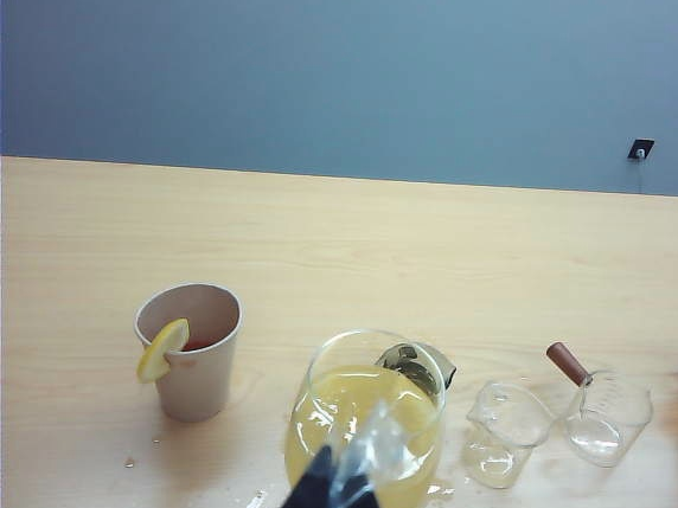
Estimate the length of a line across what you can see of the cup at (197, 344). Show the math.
Real size ≈ 10.7 cm
Edges: (177, 287), (220, 410)
Size in pixels = √((220 − 177)² + (410 − 287)²) = 130 px
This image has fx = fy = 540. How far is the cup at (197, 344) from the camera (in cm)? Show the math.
Distance from the camera = focal length × real size / size in pixels = 540 × 10.7 / 130 = 44.4 cm
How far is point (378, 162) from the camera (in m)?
2.032
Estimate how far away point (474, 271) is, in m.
0.675
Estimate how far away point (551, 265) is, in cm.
71.4
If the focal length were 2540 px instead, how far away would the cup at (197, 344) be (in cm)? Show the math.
Distance from the camera = focal length × real size / size in pixels = 2540 × 10.7 / 130 = 209.1 cm
